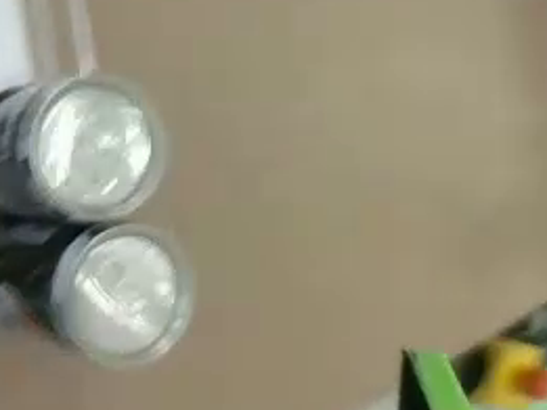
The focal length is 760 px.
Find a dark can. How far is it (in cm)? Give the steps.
Pixel: (72, 147)
Opposite edges: (50, 84), (70, 218)
Apparent size = √((70 − 50)² + (218 − 84)²) = 135 px
Actual size ≈ 5.0 cm
Depth = focal length × actual size ÷ apparent size = 760 × 5.0 ÷ 135 = 28.1 cm
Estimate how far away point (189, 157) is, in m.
0.47
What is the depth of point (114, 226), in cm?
28.5
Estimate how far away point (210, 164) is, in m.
0.48
